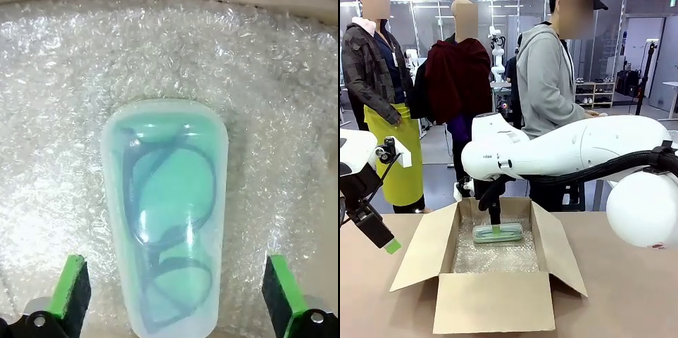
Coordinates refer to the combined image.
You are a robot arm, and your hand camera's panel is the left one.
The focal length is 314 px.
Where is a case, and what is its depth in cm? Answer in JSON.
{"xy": [166, 220], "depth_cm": 16.5}
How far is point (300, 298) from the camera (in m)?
0.104
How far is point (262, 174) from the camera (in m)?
0.181
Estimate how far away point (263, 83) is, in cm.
15.8
